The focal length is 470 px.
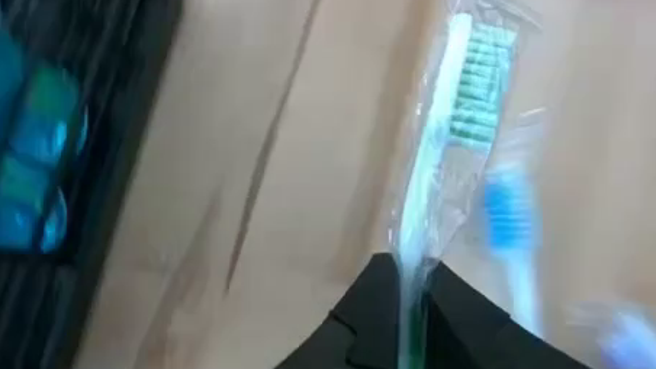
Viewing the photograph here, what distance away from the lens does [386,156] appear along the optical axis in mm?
172

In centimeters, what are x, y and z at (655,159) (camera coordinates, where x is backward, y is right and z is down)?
(-16.5, 12.1, -0.9)

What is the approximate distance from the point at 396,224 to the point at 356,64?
0.210ft

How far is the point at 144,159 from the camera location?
0.18 m

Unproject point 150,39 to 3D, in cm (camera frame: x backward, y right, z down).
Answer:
(-17.4, -6.4, -5.2)

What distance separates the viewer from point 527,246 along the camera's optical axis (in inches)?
6.25

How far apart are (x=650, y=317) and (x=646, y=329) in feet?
0.04

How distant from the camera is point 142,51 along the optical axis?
0.565ft

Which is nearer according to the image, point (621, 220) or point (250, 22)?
point (621, 220)

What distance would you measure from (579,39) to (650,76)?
3.0 cm

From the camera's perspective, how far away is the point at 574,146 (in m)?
0.17

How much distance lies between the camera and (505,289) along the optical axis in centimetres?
15.7

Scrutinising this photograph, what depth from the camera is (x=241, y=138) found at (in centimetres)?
17.8

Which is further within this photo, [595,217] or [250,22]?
[250,22]

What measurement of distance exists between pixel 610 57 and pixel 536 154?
2.03 inches

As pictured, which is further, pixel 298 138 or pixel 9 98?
pixel 298 138

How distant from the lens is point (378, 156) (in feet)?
0.57
